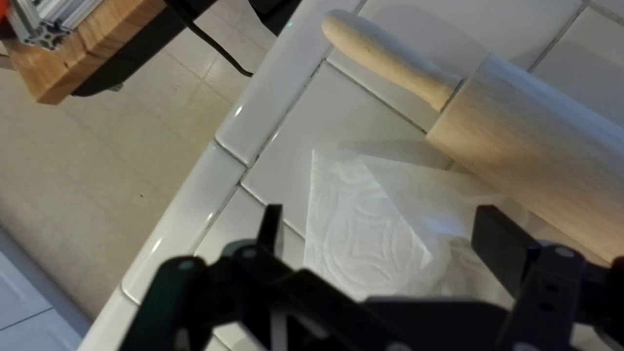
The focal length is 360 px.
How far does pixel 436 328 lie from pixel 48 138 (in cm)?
180.6

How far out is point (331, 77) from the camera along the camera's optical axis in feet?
0.813

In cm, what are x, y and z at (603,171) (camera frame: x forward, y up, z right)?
(16.2, 0.2, 13.1)

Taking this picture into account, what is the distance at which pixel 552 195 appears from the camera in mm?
173

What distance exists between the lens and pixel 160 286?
0.322 ft

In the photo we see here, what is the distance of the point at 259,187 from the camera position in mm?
267

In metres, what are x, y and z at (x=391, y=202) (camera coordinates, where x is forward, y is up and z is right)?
(0.186, -0.014, 0.040)

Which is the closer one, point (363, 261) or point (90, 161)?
point (363, 261)

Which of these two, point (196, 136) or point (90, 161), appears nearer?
point (196, 136)

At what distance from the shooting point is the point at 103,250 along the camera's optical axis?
57.45 inches

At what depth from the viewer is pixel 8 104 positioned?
1527mm

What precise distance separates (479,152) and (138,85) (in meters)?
1.427

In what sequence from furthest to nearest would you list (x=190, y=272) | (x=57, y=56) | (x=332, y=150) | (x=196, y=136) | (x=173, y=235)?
(x=196, y=136), (x=57, y=56), (x=173, y=235), (x=332, y=150), (x=190, y=272)

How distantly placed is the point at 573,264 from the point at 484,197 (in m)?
0.097

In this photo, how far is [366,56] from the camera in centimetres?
20.4

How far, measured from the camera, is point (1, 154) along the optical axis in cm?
156.0

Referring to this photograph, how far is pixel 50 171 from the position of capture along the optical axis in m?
1.493

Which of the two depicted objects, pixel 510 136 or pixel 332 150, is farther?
pixel 332 150

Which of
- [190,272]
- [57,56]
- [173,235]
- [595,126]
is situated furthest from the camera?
[57,56]

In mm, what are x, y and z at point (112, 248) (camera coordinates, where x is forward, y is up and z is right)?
(1445, -291, -812)

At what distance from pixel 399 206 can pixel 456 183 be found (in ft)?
0.158

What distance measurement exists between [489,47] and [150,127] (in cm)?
134.6

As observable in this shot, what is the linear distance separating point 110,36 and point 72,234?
1393 mm
